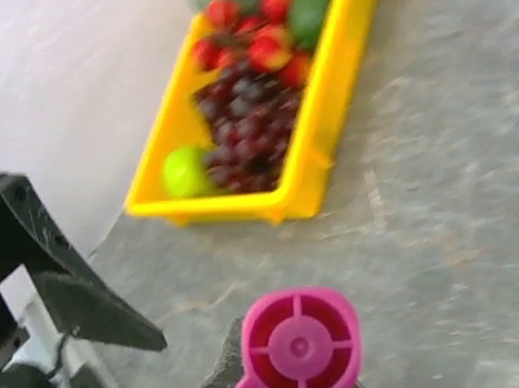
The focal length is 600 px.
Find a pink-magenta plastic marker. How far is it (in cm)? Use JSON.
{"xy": [301, 335], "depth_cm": 9.0}
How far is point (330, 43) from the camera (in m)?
0.554
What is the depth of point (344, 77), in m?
0.584
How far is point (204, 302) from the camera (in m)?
0.623
